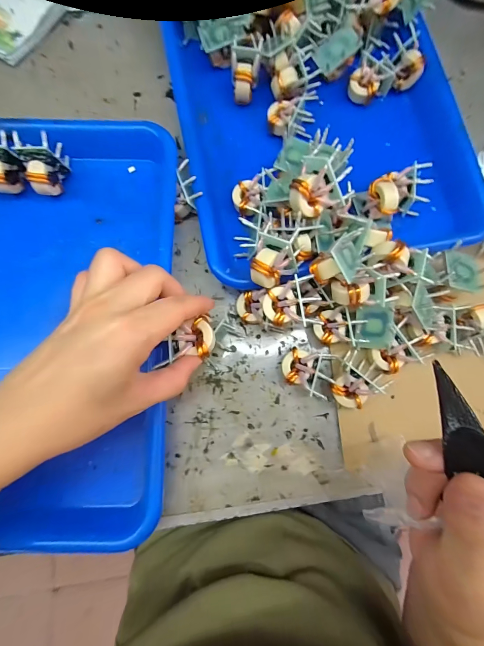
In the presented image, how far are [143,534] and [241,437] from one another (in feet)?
0.310

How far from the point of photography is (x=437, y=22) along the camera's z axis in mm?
321

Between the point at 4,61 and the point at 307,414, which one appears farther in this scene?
the point at 4,61

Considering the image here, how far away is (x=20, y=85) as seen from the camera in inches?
11.33

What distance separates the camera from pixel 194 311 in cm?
18.5

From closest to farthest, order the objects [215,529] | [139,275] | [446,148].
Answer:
1. [139,275]
2. [446,148]
3. [215,529]

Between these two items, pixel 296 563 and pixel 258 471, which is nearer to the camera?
pixel 258 471

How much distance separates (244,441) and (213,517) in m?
0.064

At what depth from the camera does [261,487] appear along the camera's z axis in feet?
0.796

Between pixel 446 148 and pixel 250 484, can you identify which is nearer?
pixel 250 484

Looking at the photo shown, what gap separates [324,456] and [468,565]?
0.408 feet

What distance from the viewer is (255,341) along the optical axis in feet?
0.858

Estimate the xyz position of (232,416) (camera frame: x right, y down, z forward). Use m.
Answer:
(-0.008, 0.079, 0.251)

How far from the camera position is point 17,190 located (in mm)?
255

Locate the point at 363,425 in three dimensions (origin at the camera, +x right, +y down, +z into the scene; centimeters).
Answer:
(10.3, 8.7, 25.1)

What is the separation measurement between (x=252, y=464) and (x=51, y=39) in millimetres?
451

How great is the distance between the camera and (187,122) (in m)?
0.260

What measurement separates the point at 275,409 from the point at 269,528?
0.507 ft

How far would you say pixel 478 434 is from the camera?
0.124 metres

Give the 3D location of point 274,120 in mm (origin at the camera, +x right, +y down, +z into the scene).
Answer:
(30, -188, 274)

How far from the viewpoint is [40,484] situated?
217 mm

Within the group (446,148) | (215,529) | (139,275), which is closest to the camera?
(139,275)

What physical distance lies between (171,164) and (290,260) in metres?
0.132
